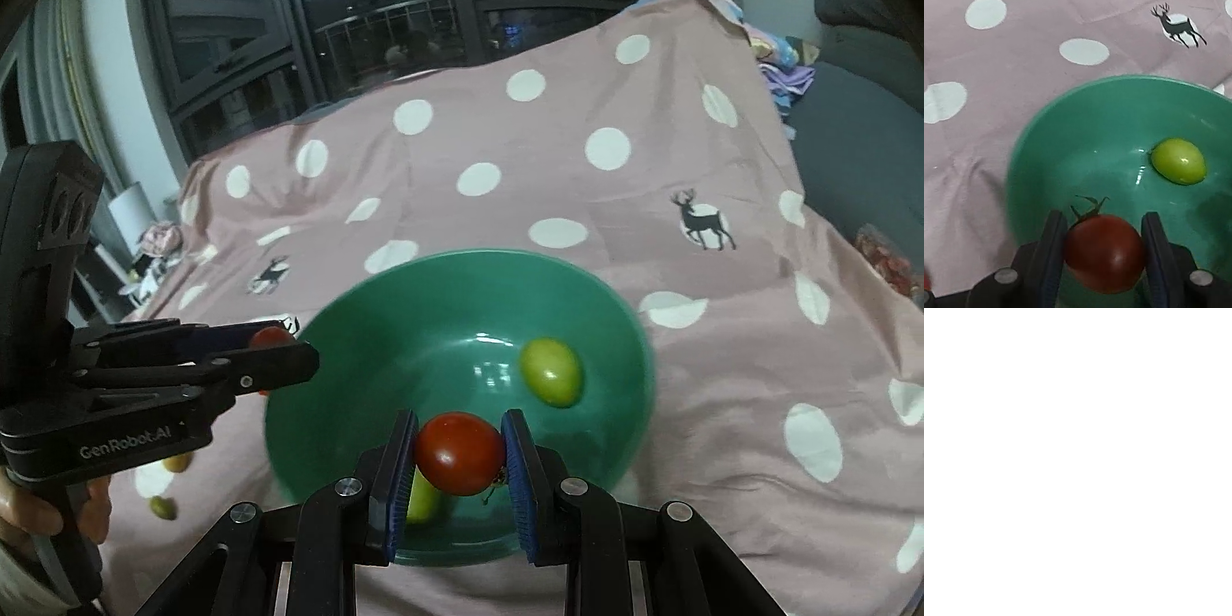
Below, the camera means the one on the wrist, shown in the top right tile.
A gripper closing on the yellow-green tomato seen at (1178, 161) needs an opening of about 0.052 metres.
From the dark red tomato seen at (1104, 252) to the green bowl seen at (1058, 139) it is 0.135 metres.
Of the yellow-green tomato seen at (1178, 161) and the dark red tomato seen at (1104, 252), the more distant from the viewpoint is the yellow-green tomato.
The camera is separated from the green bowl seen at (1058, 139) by 0.223 metres.
